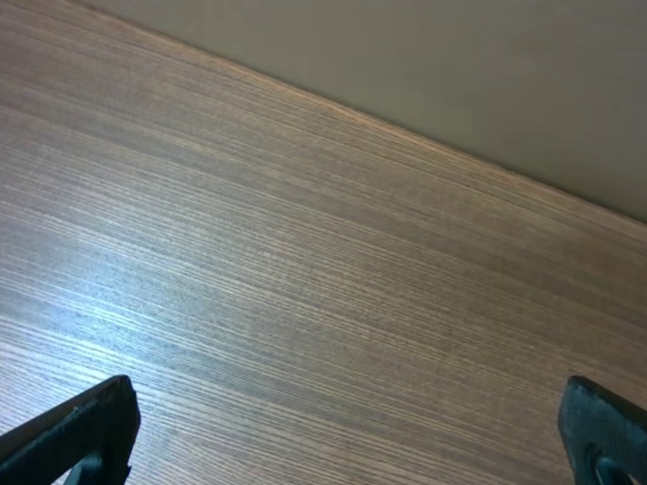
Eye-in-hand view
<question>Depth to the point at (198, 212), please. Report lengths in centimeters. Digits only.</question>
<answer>33.0</answer>
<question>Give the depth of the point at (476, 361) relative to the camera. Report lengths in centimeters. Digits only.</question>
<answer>29.5</answer>
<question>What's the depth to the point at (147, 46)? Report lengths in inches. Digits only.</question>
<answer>15.5</answer>
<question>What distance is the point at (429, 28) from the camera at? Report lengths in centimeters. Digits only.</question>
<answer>28.3</answer>
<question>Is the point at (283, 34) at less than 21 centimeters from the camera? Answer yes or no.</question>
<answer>No.</answer>
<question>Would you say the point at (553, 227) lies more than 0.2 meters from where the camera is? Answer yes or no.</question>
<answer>Yes.</answer>
